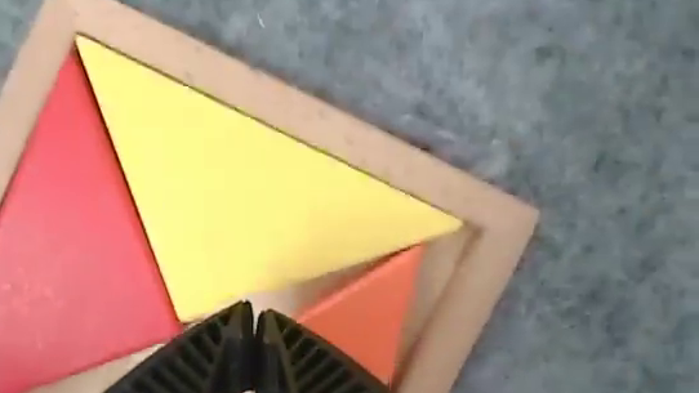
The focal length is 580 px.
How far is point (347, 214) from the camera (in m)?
0.132
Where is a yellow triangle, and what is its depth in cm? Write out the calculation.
Position in the image: (248, 210)
Opposite edges: (178, 316), (270, 128)
Apparent size = √((270 − 178)² + (316 − 128)²) = 209 px
True size ≈ 4.8 cm
Distance from the camera = focal length × true size ÷ apparent size = 580 × 4.8 ÷ 209 = 13.3 cm
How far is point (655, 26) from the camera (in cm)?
13.8
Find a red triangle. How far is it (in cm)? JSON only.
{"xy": [63, 295], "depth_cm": 13.3}
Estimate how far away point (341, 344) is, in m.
0.135
